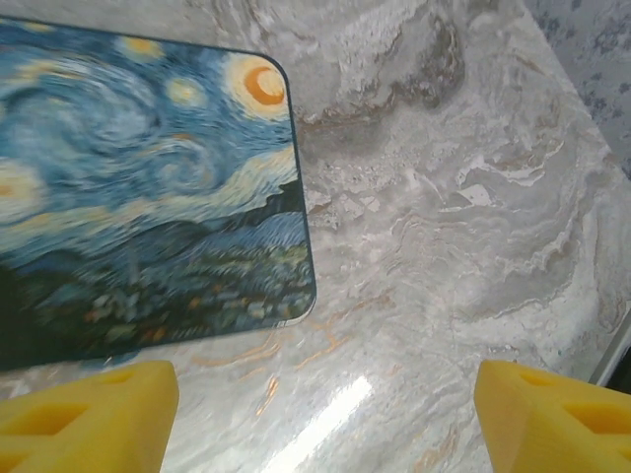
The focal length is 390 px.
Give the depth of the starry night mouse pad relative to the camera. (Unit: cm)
15.2

